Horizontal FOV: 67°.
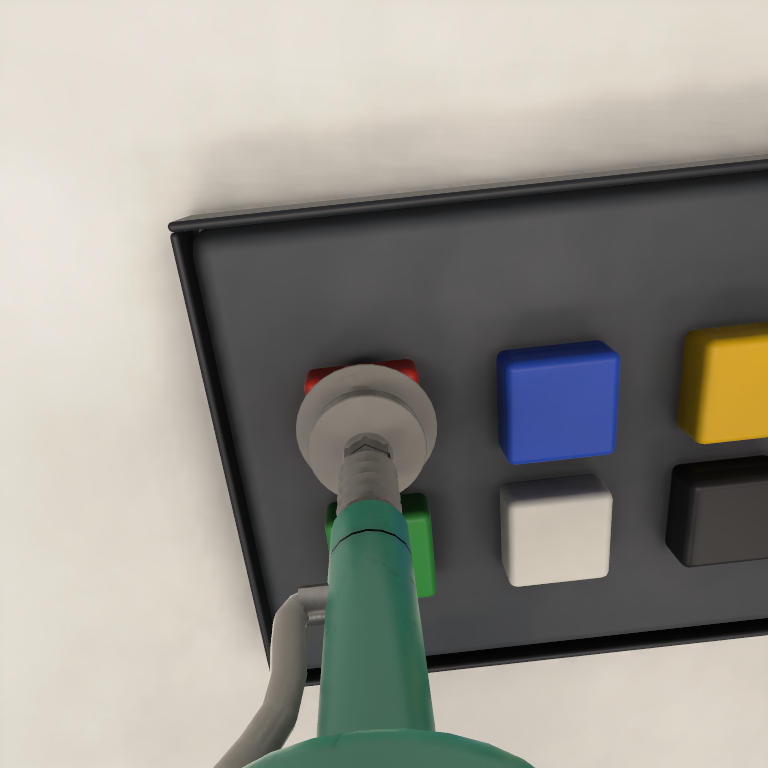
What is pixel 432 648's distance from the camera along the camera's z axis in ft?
0.764

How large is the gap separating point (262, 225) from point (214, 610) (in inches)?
6.59

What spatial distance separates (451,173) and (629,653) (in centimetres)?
23.0

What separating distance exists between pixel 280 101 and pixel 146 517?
16.2 centimetres

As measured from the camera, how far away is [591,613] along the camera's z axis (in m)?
0.230

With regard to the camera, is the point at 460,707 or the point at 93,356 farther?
the point at 460,707

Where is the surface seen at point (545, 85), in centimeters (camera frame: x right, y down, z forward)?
(5.0, -9.3, 18.0)

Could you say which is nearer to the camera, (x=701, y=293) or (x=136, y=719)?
(x=701, y=293)

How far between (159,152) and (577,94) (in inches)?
5.23

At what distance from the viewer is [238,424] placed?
0.636 ft

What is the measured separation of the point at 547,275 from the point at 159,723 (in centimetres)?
26.5

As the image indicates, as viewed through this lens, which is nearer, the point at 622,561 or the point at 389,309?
the point at 389,309

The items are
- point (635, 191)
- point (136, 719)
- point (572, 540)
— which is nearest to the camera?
point (635, 191)

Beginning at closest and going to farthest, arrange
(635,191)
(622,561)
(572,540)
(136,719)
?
(635,191)
(572,540)
(622,561)
(136,719)

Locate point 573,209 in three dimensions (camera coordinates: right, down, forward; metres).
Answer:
(0.057, -0.052, 0.173)

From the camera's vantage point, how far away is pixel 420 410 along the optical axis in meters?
0.179

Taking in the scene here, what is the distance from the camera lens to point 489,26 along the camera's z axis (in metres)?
0.173

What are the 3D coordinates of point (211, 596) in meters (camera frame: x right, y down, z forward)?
(-0.074, 0.091, 0.246)

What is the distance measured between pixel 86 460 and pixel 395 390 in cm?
12.8

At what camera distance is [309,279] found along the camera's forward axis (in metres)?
0.176

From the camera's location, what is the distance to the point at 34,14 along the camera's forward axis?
16.7cm

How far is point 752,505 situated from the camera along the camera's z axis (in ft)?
0.644

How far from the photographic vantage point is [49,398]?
210 millimetres
